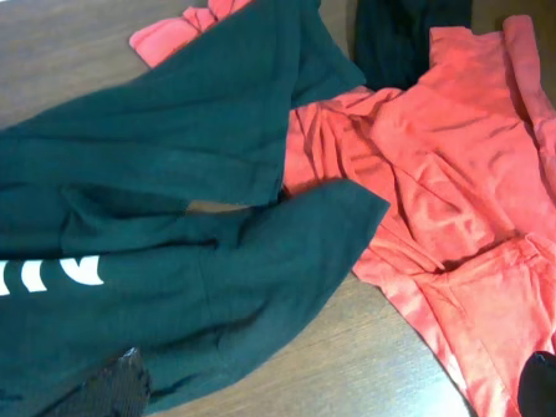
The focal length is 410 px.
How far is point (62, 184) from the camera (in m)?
0.40
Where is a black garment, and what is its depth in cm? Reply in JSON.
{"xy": [199, 288], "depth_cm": 37.7}
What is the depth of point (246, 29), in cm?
44.3
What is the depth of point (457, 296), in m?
0.40
